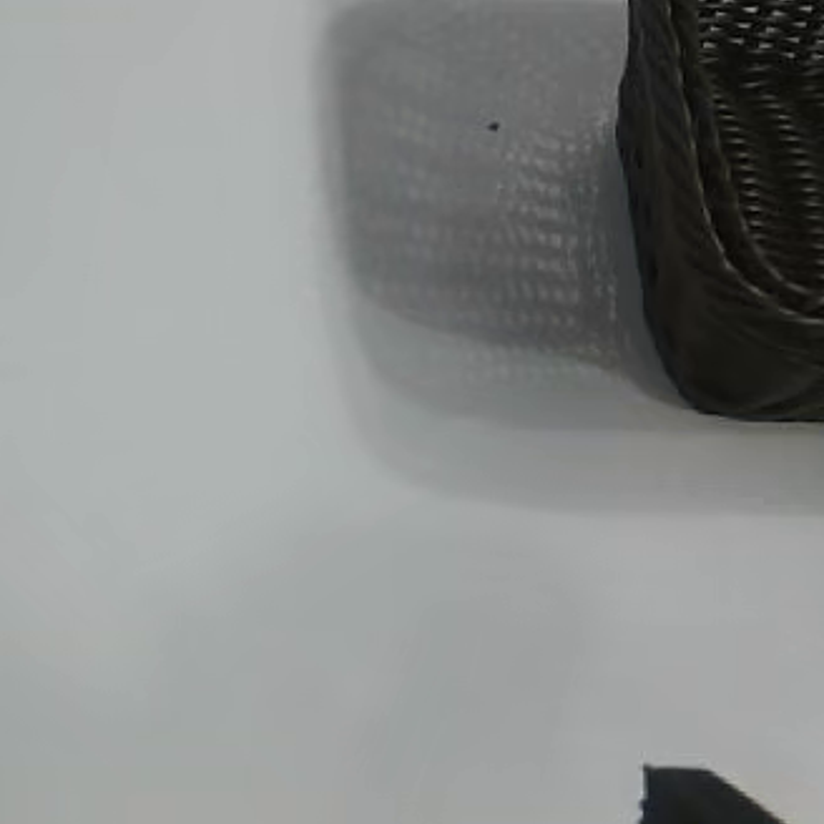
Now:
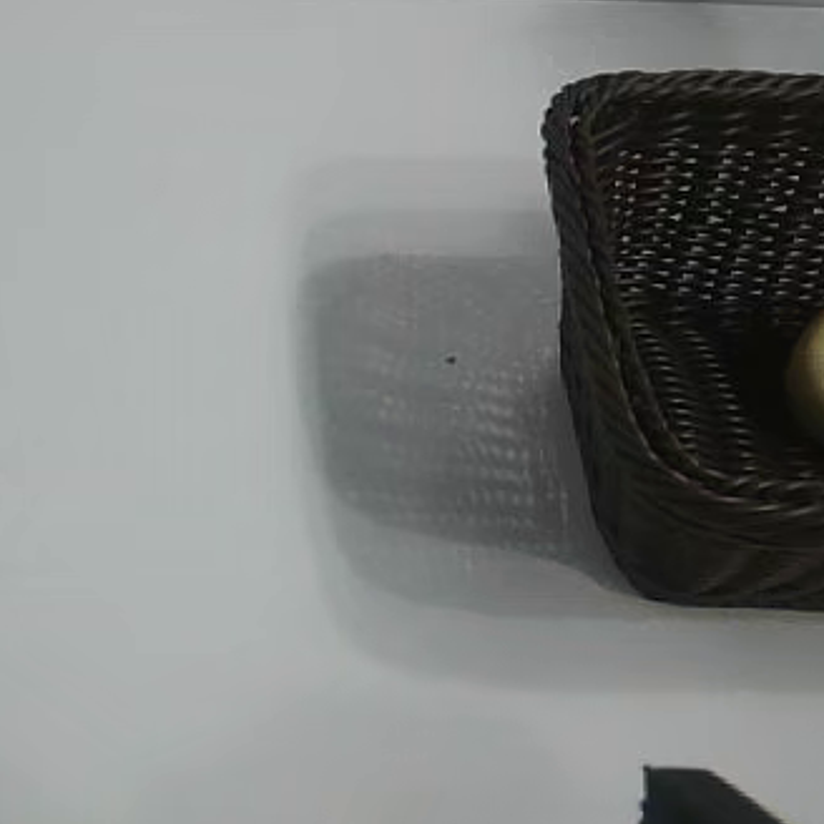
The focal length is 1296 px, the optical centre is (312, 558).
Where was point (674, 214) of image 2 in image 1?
out of view
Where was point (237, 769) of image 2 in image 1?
[248, 596]
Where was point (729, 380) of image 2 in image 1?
[807, 158]
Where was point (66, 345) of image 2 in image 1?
[57, 100]
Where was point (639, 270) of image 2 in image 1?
[716, 21]
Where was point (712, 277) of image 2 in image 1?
[799, 32]
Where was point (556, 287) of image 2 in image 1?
[616, 38]
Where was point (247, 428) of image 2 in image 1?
[262, 205]
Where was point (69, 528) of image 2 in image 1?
[64, 320]
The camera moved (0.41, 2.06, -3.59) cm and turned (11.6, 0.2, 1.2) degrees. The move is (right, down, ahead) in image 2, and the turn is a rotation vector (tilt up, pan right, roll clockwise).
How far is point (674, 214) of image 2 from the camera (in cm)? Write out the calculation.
In image 1: out of view, so can't triangulate
Depth ≈ 48.2 cm
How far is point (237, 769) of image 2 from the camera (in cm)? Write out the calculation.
In image 1: (248, 596)
Lens distortion: small
Corrected for the turn = (248, 596) rotated by (-11.6, -0.2, -1.2) degrees = (245, 865)
Parallax in y = 865 - 769 = 96 px
Pixels from centre = 865 - 558 = 307 px
Depth = (focal length · move down - pixels from centre · move ahead) / parallax = (1296 · 2.06 - 307 · (-3.59)) / 96 = (2669.76 - (-1102.13)) / 96 = 3771.89 / 96 = 39.3 cm
